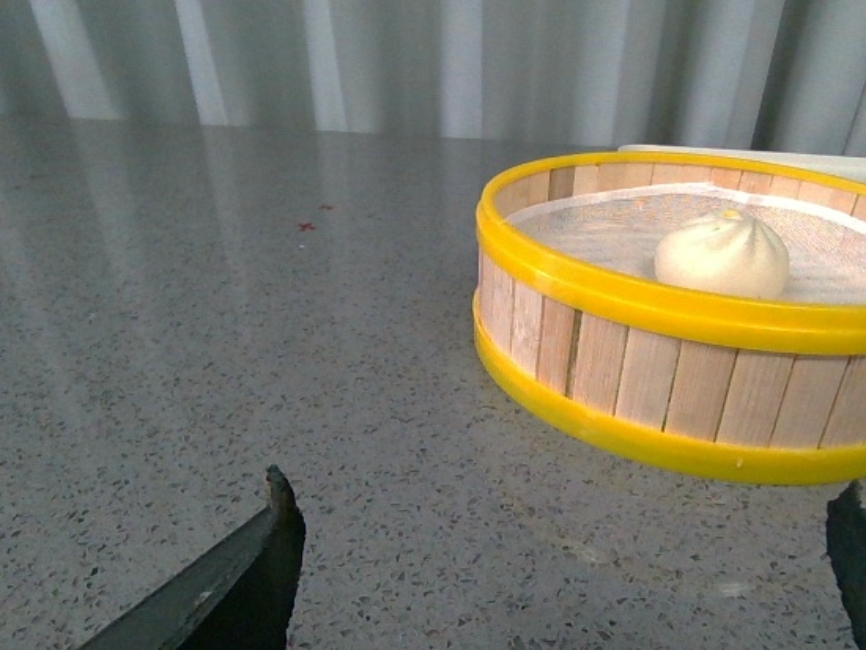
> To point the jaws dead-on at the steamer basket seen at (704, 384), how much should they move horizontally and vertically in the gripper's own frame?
Right 5.7 cm, then down 3.3 cm
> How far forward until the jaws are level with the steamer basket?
10.1 cm
